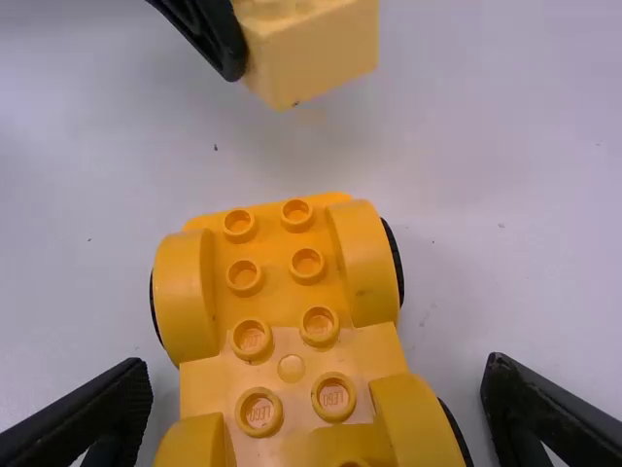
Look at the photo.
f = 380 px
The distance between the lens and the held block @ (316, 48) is 3.6 in.
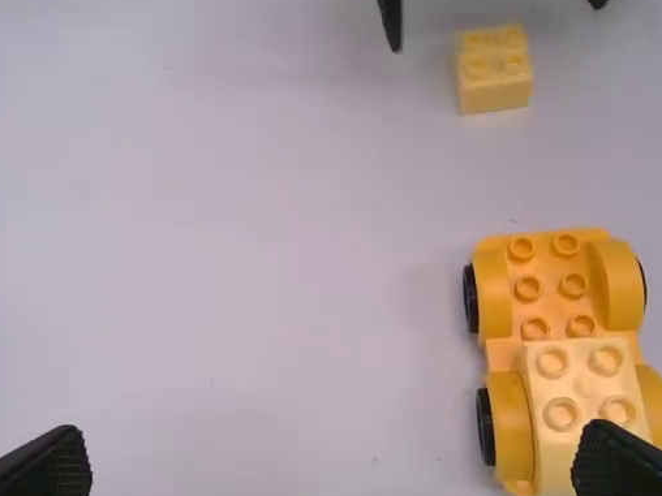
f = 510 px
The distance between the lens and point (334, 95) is 10.8 in.
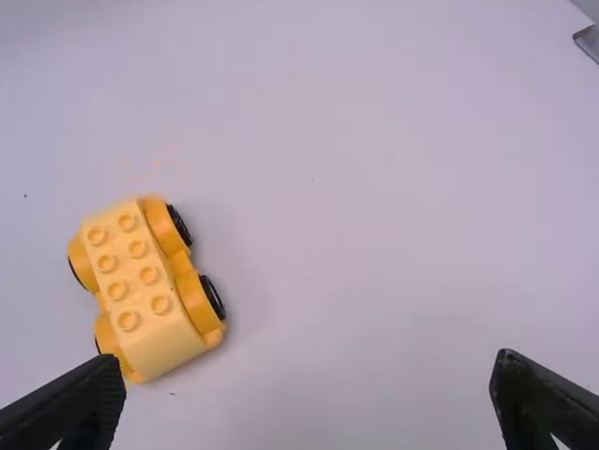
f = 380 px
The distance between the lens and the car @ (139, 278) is 7.1 in.
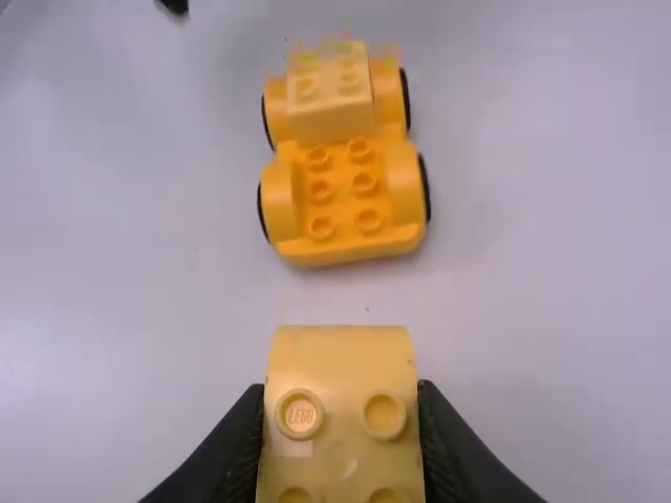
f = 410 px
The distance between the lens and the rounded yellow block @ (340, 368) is 3.4 in.
